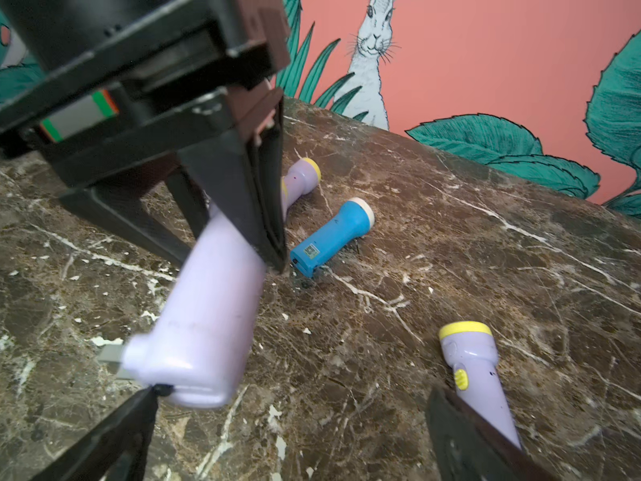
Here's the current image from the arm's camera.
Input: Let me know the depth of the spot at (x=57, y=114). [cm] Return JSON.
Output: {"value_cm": 7.3}
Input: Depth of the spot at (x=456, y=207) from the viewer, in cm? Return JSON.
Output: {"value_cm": 45.7}
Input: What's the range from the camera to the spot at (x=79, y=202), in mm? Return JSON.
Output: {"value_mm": 99}
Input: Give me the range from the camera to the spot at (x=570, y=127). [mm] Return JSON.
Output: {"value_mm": 505}
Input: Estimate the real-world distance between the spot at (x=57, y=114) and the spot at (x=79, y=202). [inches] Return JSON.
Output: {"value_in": 1.5}
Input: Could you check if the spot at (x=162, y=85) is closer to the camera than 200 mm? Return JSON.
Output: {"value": true}
